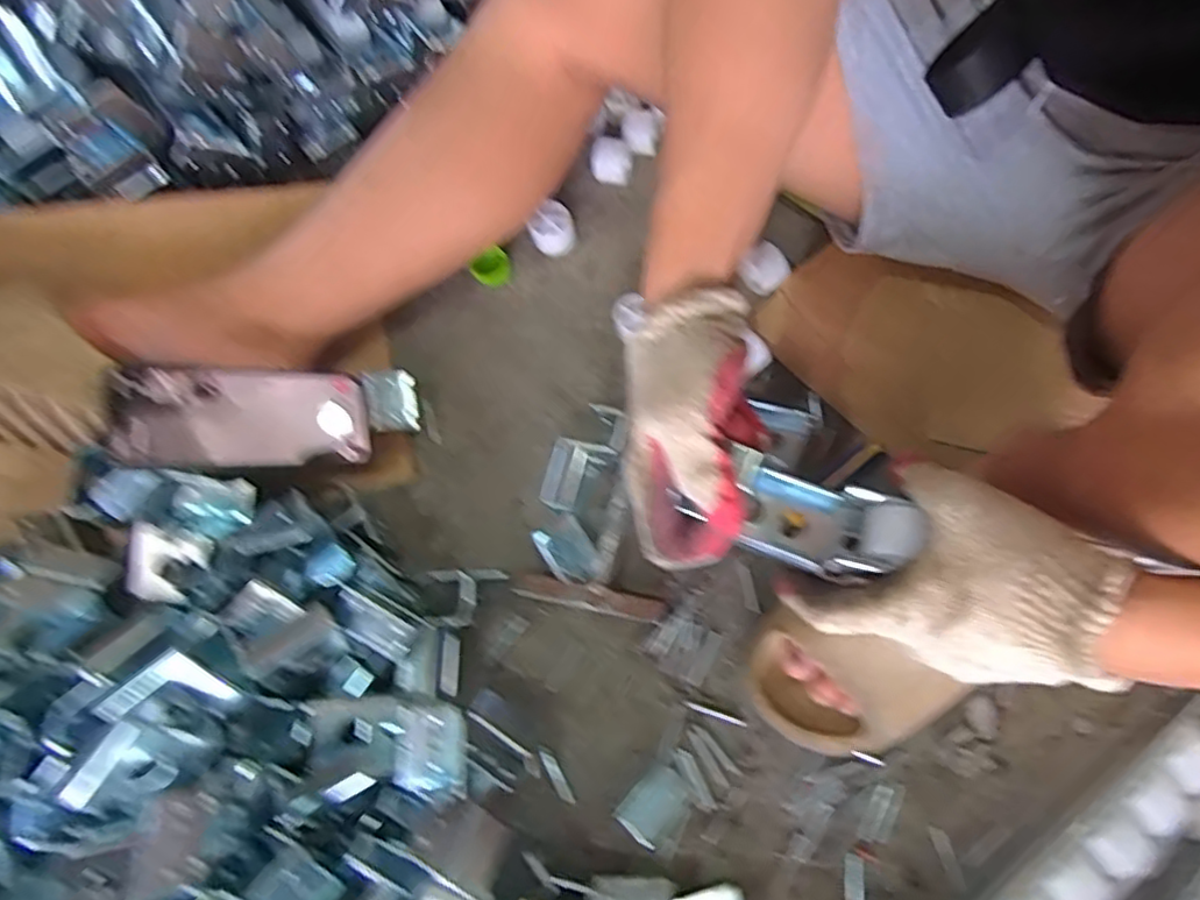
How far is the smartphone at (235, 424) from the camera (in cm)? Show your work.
Edge pixels: (106, 419), (370, 432)
Actual size parallel to the image plane ~ 17.6 cm
Apparent size = sqrt((370 - 106)**2 + (432 - 419)**2) = 264 px
Focal length ~ 710 px
Depth = focal length * actual size / apparent size = 710 * 17.6 / 264 = 47.3 cm
